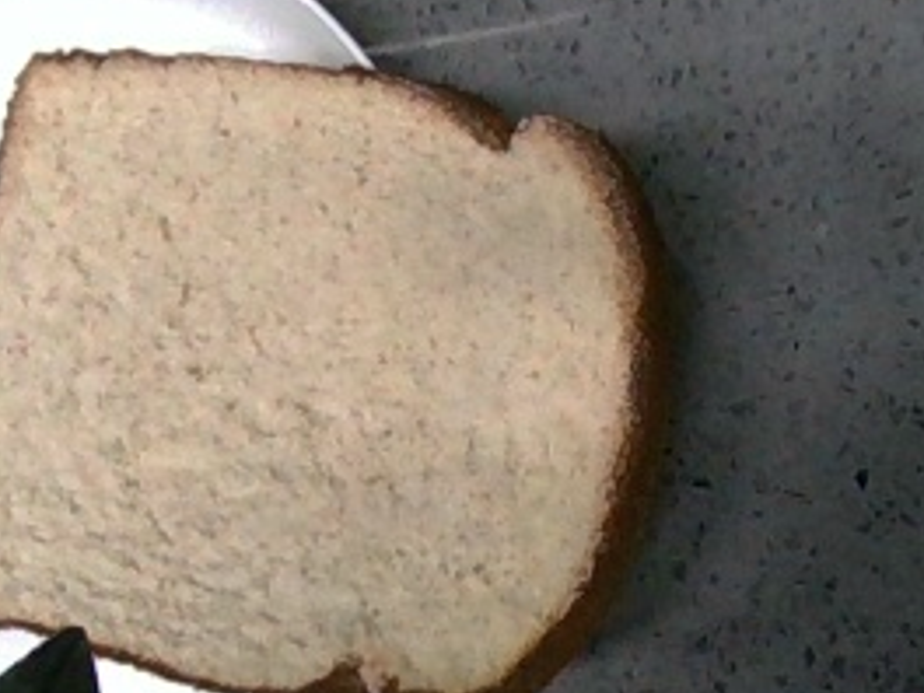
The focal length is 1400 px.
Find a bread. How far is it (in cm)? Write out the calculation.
Location: (295, 400)
Edges: (232, 689), (371, 75)
Size in the image = sqrt((371 - 232)^2 + (689 - 75)^2) = 630 px
True size: about 9.9 cm
Depth = focal length * true size / size in the image = 1400 * 9.9 / 630 = 22.0 cm
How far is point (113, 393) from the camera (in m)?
0.239
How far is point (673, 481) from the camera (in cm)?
23.5
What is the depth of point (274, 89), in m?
0.234
